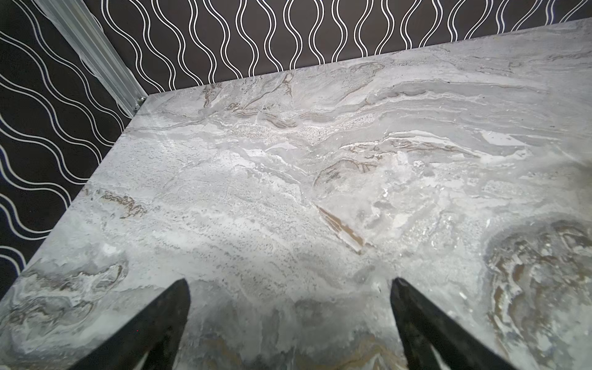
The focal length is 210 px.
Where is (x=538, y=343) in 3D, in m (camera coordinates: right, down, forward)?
(0.137, 0.086, 0.115)

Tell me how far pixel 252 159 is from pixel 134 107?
0.337 m

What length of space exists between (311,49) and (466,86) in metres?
0.250

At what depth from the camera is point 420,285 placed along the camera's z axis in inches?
5.50

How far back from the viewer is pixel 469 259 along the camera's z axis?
0.475 feet

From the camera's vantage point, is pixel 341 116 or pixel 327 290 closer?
pixel 327 290

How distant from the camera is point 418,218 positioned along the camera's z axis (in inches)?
6.63

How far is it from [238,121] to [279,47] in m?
0.183

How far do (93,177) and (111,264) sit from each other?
0.458ft

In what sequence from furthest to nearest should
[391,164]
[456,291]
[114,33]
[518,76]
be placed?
[114,33] → [518,76] → [391,164] → [456,291]

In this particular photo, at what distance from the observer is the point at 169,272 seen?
0.555 feet

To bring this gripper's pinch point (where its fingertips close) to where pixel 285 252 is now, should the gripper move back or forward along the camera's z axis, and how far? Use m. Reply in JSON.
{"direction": "forward", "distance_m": 0.072}

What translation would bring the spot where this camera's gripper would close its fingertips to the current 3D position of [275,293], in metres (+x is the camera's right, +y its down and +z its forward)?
(-0.011, 0.027, 0.055)

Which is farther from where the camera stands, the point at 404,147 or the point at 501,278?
the point at 404,147

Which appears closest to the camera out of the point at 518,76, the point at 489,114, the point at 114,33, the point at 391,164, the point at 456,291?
the point at 456,291

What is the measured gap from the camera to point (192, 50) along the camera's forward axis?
37.8cm

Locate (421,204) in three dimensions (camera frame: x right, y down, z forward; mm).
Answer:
(109, 21, 176)

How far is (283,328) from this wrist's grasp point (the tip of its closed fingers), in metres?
0.058

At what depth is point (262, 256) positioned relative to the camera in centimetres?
16.7

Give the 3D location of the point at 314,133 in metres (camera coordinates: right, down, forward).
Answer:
(0.027, -0.051, 0.253)

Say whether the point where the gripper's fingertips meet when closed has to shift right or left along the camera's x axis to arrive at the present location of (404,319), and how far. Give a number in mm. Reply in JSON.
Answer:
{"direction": "right", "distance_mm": 47}

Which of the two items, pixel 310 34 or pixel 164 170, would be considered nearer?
pixel 164 170

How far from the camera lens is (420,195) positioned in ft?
0.593

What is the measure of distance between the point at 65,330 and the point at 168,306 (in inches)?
5.95

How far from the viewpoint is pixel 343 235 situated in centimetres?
16.8

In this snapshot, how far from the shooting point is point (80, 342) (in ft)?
0.480

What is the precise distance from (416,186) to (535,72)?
25.6cm
